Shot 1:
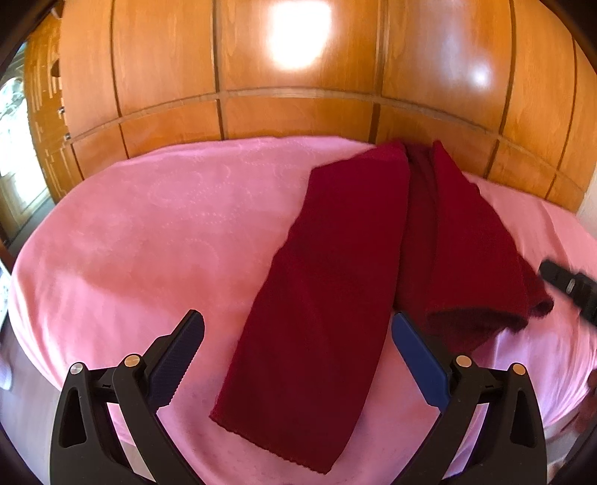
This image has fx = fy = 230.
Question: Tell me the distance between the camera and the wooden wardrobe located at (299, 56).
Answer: 388 mm

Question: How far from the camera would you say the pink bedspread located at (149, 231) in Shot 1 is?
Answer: 259 mm

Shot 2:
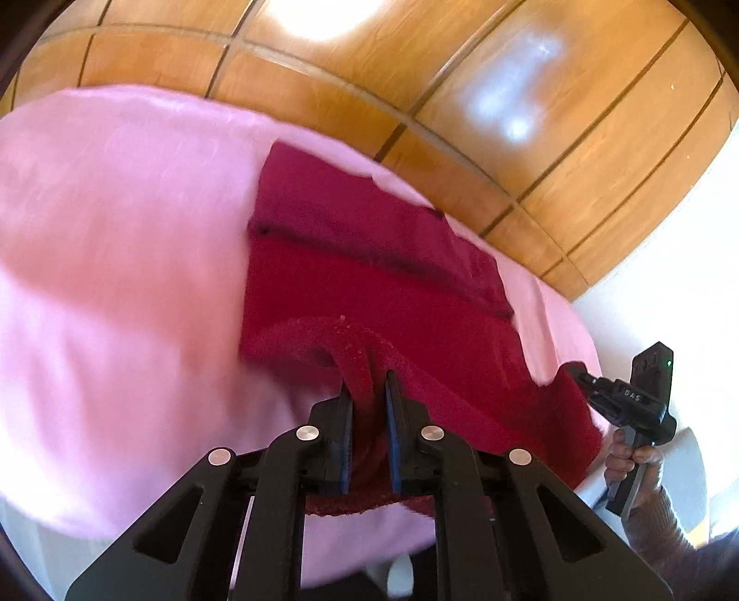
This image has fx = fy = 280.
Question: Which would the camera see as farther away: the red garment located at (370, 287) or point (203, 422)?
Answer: The red garment located at (370, 287)

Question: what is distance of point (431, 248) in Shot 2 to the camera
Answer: 366 mm

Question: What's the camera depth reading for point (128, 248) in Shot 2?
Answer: 164 mm

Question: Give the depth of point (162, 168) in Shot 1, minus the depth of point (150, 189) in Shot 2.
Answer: 202 mm

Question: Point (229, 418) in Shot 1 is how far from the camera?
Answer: 120 mm

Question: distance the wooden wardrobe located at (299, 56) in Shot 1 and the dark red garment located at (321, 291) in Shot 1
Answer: 512 mm

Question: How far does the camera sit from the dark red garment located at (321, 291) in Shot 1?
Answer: 200 mm

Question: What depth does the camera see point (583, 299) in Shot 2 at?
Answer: 995 mm

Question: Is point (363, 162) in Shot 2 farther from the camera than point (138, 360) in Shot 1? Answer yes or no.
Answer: Yes

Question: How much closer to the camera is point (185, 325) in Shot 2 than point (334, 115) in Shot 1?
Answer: 314 mm

